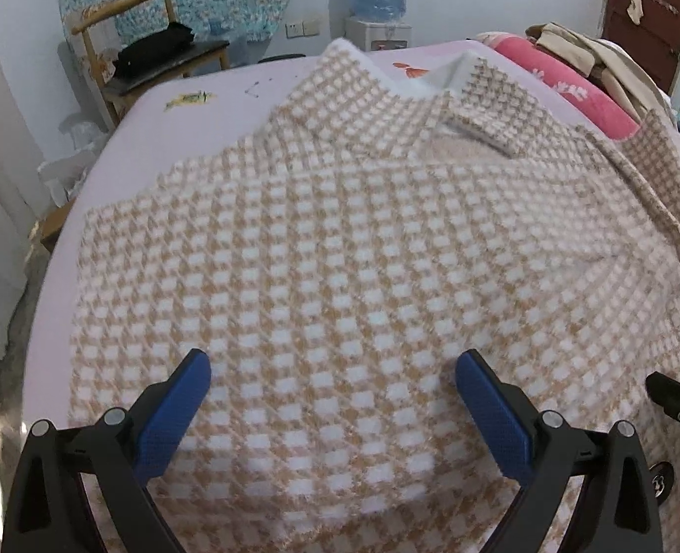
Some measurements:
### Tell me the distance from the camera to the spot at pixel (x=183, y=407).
3.4 in

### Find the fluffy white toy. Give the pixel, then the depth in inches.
not in the image

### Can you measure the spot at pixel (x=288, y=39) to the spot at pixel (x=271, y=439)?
66.0 in

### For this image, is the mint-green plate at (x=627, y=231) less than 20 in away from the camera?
not in the image

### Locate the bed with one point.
(x=210, y=106)

